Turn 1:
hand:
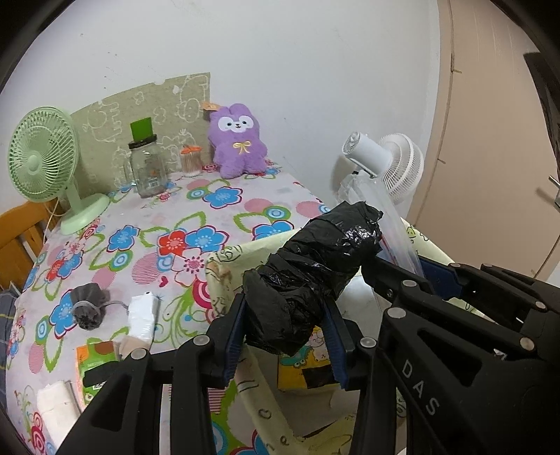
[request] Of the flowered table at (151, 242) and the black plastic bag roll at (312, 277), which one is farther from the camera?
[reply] The flowered table
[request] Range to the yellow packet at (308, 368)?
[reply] 150 mm
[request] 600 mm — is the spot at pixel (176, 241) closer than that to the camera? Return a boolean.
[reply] True
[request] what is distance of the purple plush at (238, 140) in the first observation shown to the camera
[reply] 466 mm
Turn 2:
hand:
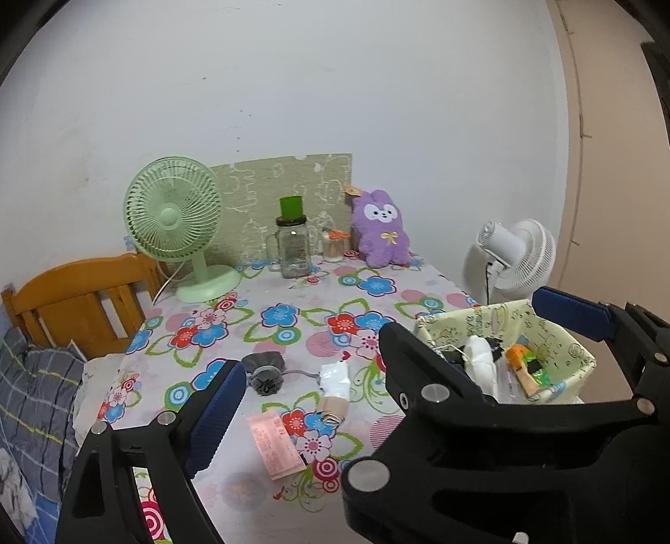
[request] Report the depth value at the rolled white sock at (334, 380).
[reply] 322 mm
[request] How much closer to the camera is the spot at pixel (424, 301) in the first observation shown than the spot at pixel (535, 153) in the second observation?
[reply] 728 mm
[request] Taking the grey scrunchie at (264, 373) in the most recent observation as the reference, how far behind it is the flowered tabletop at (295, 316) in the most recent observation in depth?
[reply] 174 mm
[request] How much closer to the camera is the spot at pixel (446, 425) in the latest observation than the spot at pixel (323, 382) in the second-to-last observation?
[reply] 92 mm
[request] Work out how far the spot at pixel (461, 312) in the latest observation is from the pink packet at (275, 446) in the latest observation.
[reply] 267 mm
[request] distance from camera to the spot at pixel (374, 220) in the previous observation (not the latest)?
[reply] 113 mm
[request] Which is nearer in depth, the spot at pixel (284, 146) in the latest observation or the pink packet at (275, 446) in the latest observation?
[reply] The pink packet at (275, 446) in the latest observation
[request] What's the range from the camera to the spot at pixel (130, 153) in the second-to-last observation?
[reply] 456 mm
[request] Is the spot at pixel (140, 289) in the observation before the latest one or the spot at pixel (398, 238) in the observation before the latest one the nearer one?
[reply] The spot at pixel (398, 238) in the observation before the latest one
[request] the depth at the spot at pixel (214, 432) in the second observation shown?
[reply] 74 mm
